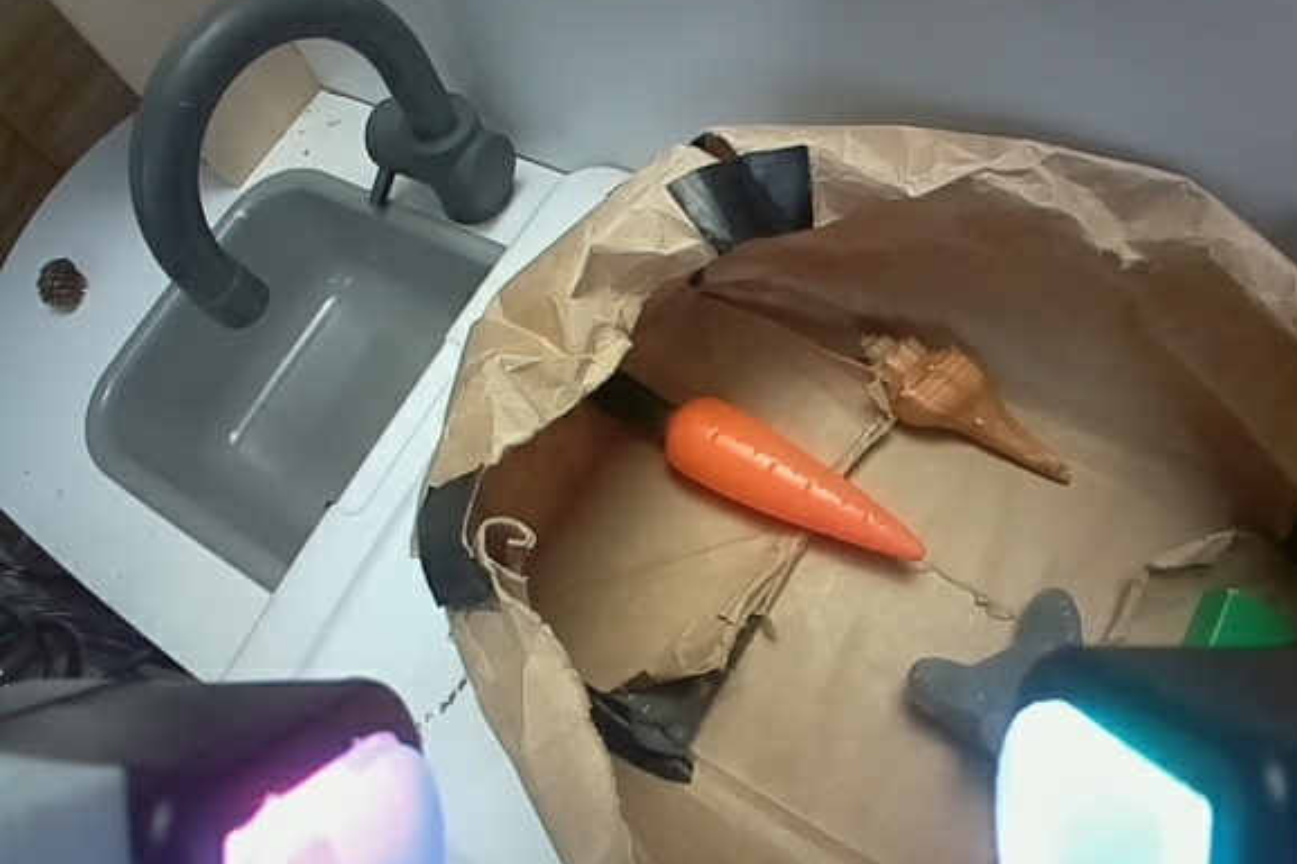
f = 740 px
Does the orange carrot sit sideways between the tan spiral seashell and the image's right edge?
no
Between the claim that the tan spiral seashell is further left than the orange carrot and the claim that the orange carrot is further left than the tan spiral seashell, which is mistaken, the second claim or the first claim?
the first claim
